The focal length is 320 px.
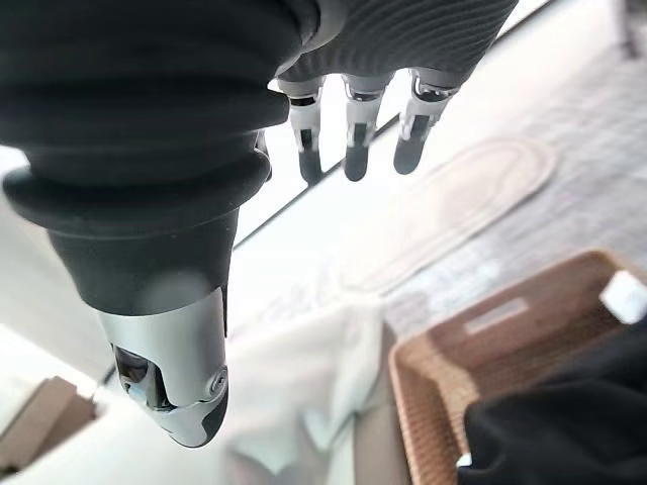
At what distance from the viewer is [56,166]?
52mm

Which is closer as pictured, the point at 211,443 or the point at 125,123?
the point at 125,123

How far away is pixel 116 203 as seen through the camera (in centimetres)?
5.3

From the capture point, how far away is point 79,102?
45 mm

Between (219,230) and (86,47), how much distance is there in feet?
0.115

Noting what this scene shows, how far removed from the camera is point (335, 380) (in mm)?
418

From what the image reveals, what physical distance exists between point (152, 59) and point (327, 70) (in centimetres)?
8.1

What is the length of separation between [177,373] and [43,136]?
6.0 cm

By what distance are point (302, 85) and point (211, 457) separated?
1.121ft

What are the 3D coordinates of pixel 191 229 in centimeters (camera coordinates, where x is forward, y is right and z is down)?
(6.2, -2.3, -0.6)

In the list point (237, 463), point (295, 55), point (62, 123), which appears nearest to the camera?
point (62, 123)

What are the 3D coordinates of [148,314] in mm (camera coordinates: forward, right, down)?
(71, -36, 12)

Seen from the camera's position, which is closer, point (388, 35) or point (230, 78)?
point (230, 78)

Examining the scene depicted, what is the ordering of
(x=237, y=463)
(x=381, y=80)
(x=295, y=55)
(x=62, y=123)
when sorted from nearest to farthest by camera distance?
(x=62, y=123)
(x=295, y=55)
(x=381, y=80)
(x=237, y=463)

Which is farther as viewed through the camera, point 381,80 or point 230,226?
point 381,80

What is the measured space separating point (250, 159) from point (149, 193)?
0.021 metres

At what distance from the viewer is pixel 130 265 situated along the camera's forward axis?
63 millimetres

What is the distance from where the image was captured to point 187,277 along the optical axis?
2.70 inches

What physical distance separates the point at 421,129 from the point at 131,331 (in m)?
0.149

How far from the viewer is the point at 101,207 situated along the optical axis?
0.175 ft

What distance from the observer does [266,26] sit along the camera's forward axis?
0.056 meters

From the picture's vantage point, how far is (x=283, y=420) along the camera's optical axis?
1.160ft

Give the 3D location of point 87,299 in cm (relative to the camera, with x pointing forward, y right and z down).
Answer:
(7.0, -4.8, 0.9)
